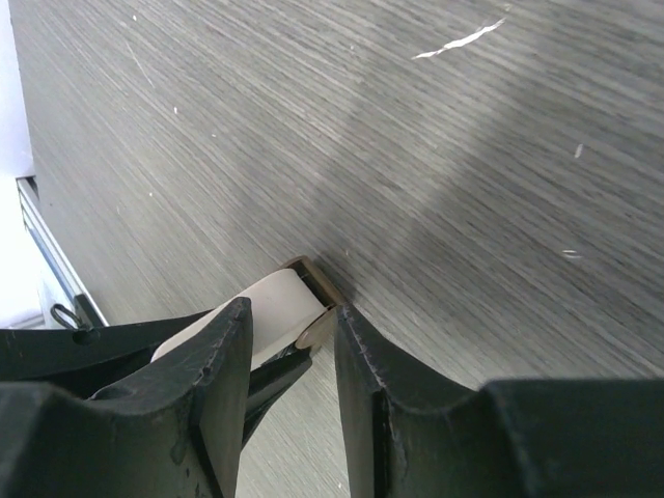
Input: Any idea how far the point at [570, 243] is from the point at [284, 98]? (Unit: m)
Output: It's about 0.110 metres.
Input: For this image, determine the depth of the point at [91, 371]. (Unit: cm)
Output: Approximately 15.5 centimetres.
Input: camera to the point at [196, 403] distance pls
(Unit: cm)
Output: 6.6 centimetres from the camera.
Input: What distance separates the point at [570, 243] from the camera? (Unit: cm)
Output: Its depth is about 11.5 centimetres.
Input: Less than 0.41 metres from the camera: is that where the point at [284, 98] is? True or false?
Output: true
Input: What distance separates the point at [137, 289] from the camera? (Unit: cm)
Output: Depth: 35.5 centimetres.
